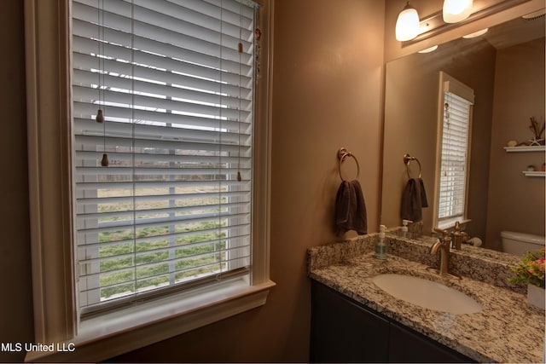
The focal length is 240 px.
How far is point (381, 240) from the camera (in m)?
1.395
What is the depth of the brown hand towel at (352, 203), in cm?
125.7
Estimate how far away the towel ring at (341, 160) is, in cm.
131.4
